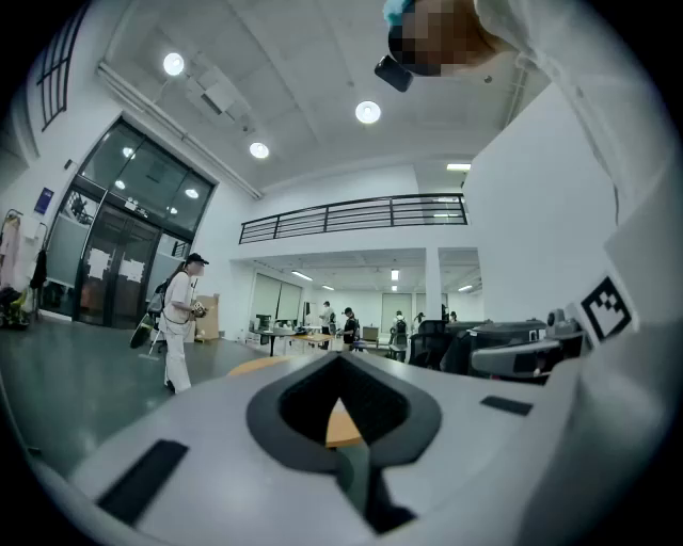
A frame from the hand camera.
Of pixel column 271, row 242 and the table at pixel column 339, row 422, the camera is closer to the table at pixel column 339, row 422.
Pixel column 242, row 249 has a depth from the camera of 4.1 m.
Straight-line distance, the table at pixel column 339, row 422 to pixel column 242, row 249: 4.7 m.
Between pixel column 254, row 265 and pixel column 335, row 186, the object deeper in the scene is pixel column 254, row 265.
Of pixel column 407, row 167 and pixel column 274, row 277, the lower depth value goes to pixel column 407, row 167.
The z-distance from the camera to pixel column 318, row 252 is 3.3 m.
